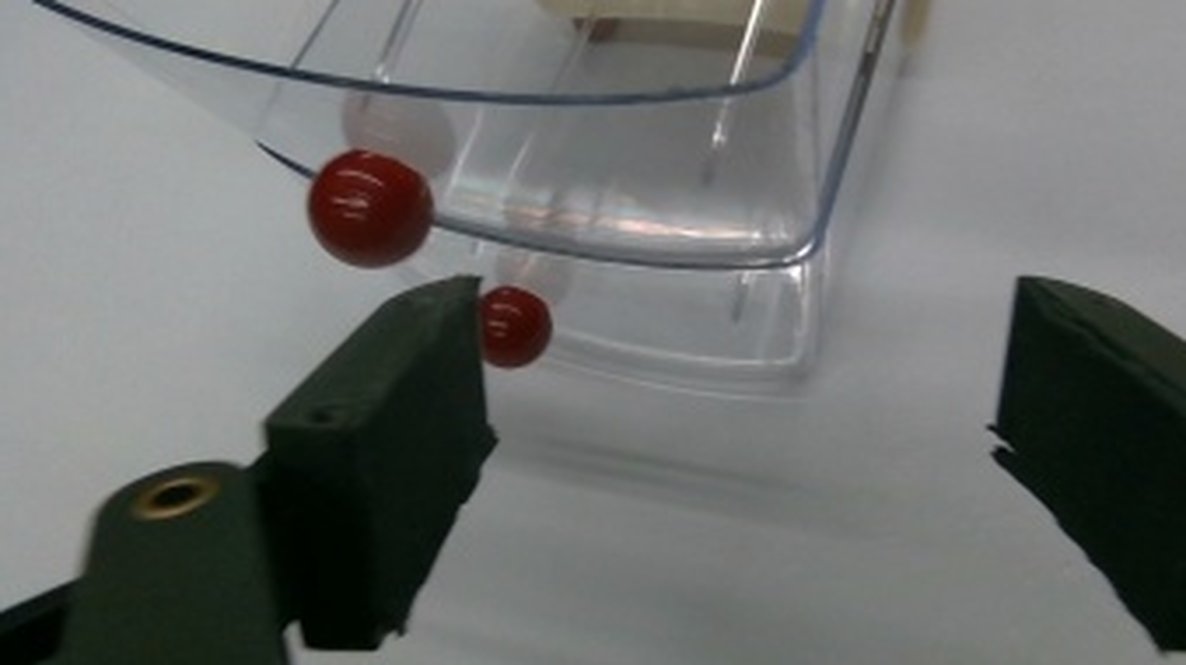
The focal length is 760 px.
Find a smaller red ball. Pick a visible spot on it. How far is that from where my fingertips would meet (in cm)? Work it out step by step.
Where the fingertips would meet: pixel (741, 320), depth ≈ 11.2 cm
Smaller red ball: pixel (516, 323), depth ≈ 15.3 cm
Forward = object depth − fingertip depth = 15.3 − 11.2 = 4.1 cm
Right of the fingertips ≈ -4.2 cm
Down from the fingertips ≈ 0.3 cm
Straight-line distance = √(forward² + right² + down²) = √(4.1² + (-4.2)² + 0.3²) = 5.9 cm
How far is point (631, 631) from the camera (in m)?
0.15
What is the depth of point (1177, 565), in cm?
6.7
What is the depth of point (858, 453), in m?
0.17
